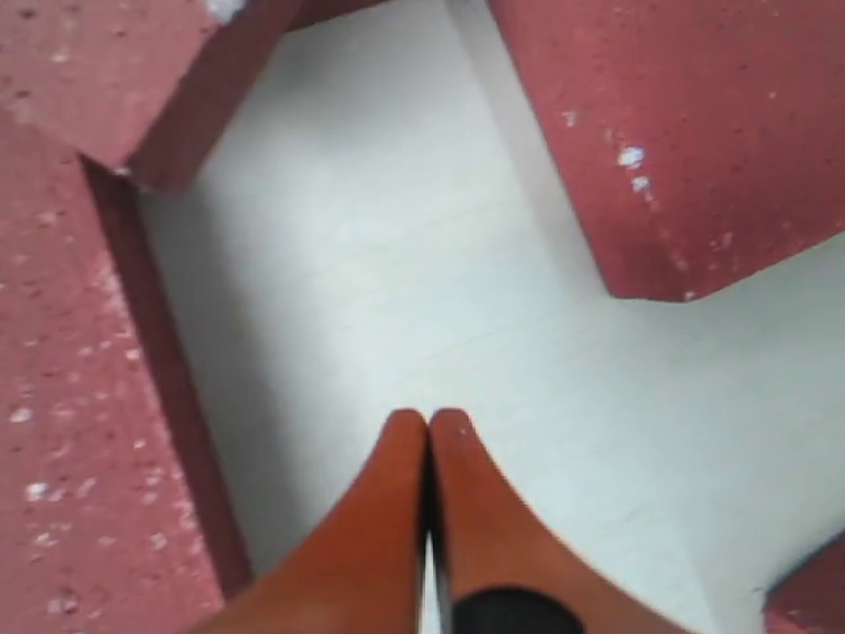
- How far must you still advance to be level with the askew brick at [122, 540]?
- Something like 2.5 cm.
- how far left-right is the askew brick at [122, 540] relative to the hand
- About 7.3 cm to the left, I think.
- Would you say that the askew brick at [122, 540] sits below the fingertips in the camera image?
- Yes.
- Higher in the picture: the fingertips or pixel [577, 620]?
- In the picture, the fingertips appear higher than pixel [577, 620].
